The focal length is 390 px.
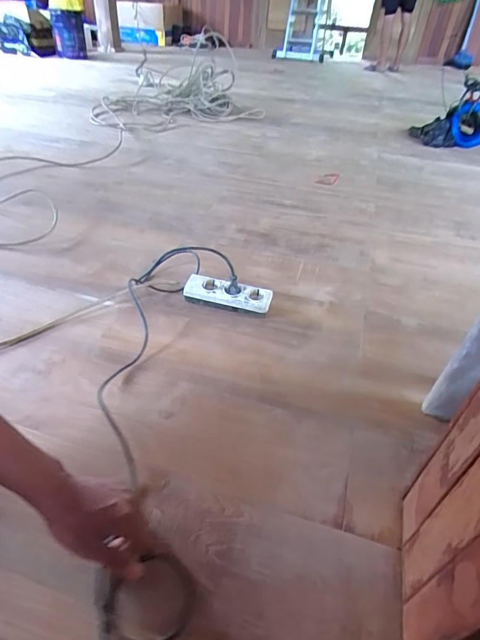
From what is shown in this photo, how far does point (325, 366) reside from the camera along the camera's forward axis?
2.434 ft

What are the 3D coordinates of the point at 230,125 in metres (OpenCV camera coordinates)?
(-0.049, -0.981, 2.049)

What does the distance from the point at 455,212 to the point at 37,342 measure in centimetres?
129.5

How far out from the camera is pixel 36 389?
66.3 cm

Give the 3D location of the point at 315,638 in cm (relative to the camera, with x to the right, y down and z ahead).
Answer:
(8.3, 34.8, 41.7)

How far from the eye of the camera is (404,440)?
24.83 inches

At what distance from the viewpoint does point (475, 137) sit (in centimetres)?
183.7

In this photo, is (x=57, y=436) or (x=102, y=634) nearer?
(x=102, y=634)

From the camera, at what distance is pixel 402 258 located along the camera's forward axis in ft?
3.541

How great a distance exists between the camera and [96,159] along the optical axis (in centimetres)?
148.6

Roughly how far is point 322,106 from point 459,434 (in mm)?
2520

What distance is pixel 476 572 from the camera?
0.320 m

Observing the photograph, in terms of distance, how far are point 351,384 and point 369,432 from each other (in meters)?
0.102

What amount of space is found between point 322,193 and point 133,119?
120.8cm

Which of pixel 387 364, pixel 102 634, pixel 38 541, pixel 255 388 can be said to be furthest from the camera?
pixel 387 364

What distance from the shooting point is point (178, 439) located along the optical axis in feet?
1.980

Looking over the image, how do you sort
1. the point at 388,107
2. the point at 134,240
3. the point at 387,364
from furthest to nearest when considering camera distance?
the point at 388,107 → the point at 134,240 → the point at 387,364

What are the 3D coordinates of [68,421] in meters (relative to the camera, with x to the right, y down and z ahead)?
(-0.275, 0.163, 0.613)

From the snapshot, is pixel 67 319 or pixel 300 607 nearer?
pixel 300 607

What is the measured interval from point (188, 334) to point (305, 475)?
1.195 feet

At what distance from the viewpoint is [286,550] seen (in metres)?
0.490

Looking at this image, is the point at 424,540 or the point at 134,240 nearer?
the point at 424,540

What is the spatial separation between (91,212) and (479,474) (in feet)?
3.830
